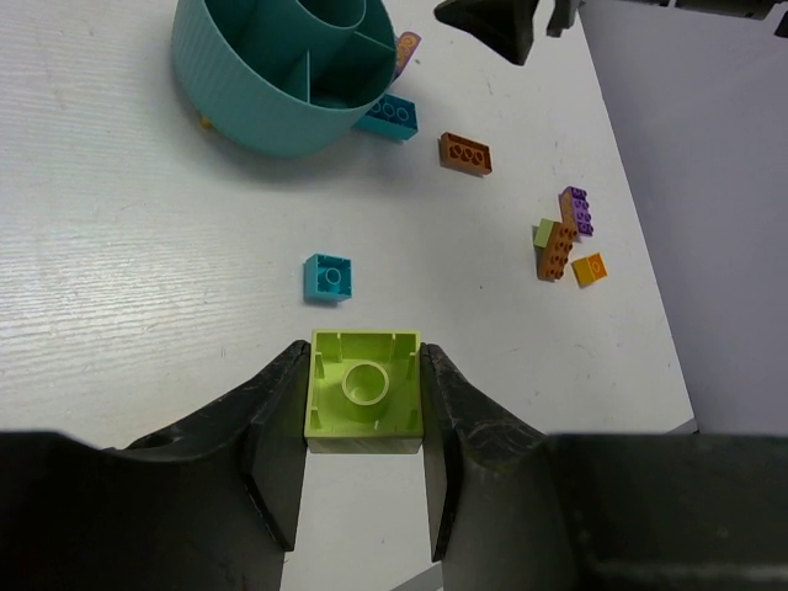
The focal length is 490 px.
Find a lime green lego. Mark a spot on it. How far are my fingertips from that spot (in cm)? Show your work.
Where the fingertips would meet: at (367, 354), depth ~ 14.9 cm
Lime green lego: at (365, 394), depth ~ 14.5 cm
Forward = object depth - fingertip depth = 14.5 - 14.9 = -0.4 cm
Right of the fingertips ~ -0.1 cm
Down from the fingertips ~ 1.2 cm
Straight-line distance = sqrt(forward**2 + right**2 + down**2) = sqrt((-0.4)**2 + (-0.1)**2 + 1.2**2) = 1.3 cm
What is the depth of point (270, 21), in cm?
30.8
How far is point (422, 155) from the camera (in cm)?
49.4
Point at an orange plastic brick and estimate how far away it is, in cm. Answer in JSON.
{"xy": [463, 154], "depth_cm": 51.3}
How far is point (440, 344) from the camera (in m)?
0.452
